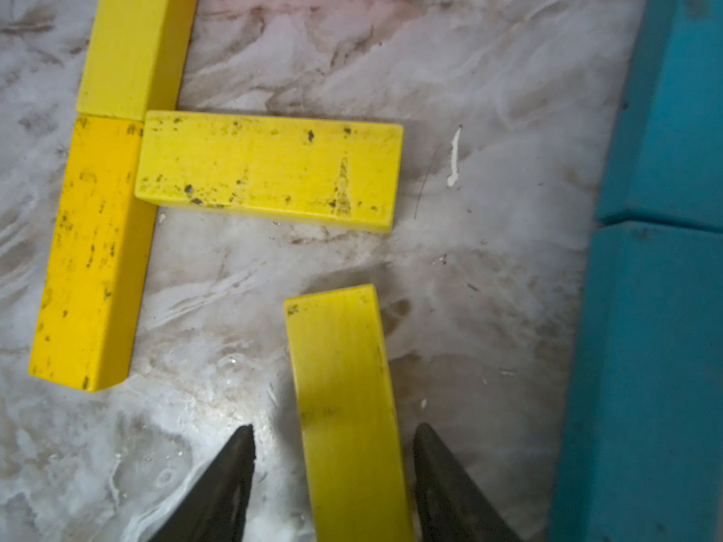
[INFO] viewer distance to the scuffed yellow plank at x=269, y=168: 9.5 cm
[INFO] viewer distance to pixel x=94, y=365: 9.7 cm
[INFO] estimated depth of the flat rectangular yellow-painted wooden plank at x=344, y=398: 8.7 cm
